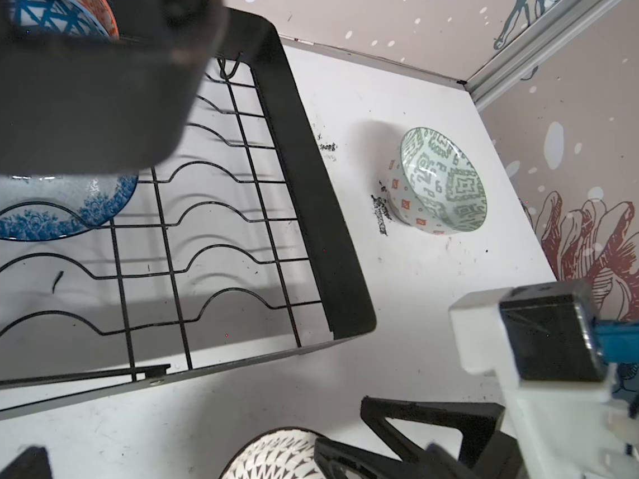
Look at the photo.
Q: Estimate the true distance between pixel (36, 223) and pixel (563, 13). Round it. Say it as you would aloud.
A: twenty-nine inches
Q: Need depth of pixel (144, 368) from the camera. Round it. Say it as you would aloud.
A: nine inches
Q: i need the depth for pixel (299, 231)
Round it. Say it as you would aloud.
A: fifteen inches
Q: What's the distance from my viewpoint to pixel (364, 459)? Round it. Say it as you would aloud.
A: eight inches
Q: Which one is closer up, pixel (36, 223) or pixel (544, 274)?
A: pixel (36, 223)
